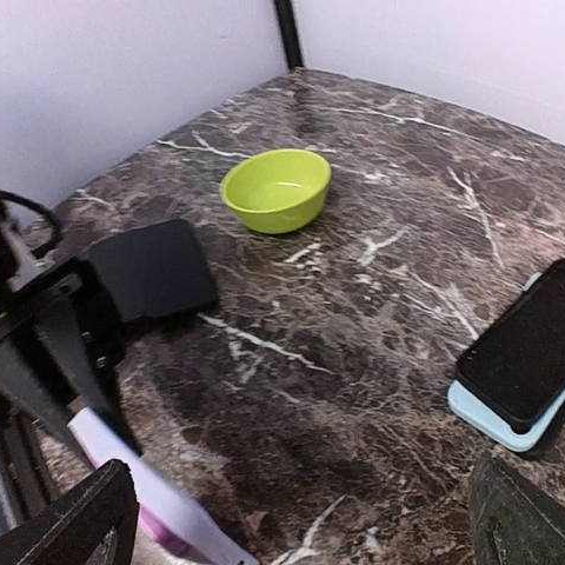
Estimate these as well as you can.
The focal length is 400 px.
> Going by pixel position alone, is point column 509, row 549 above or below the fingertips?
Below.
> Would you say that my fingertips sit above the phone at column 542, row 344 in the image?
No.
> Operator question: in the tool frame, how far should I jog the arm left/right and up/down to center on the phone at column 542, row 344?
Right: 175mm and down: 64mm.
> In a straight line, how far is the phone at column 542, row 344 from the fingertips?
241mm.
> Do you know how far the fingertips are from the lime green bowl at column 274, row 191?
393mm.
